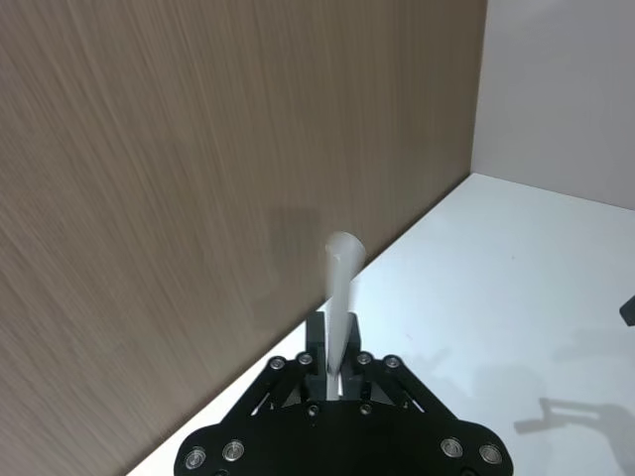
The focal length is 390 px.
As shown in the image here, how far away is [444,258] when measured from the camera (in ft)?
1.594

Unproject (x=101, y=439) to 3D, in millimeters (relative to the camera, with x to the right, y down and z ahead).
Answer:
(-162, 151, 291)

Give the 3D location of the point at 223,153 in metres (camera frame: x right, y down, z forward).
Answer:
(-0.068, -0.064, 0.286)

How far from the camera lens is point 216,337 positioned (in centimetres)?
34.6

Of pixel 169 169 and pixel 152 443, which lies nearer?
pixel 169 169

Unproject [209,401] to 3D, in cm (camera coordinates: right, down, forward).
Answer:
(-10.1, 15.2, 36.7)

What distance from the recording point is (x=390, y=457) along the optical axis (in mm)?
118

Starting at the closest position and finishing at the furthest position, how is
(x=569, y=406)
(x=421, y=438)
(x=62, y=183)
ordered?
(x=421, y=438) < (x=62, y=183) < (x=569, y=406)

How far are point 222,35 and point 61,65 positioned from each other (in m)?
0.100

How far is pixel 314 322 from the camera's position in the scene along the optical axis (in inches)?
6.68

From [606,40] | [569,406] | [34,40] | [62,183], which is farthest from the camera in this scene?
[606,40]

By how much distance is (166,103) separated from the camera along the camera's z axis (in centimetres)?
24.3

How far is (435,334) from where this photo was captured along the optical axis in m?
0.394

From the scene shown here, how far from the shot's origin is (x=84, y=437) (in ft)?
0.917

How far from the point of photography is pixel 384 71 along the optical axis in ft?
1.273

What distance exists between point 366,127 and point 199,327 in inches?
9.90

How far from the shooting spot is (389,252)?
1.670 feet

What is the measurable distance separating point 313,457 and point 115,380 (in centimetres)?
22.4

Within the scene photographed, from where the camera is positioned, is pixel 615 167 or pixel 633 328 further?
pixel 615 167

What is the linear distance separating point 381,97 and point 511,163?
0.299 metres

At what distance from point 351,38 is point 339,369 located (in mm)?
291

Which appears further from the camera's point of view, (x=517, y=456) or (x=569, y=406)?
(x=569, y=406)

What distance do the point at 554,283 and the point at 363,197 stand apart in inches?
9.11
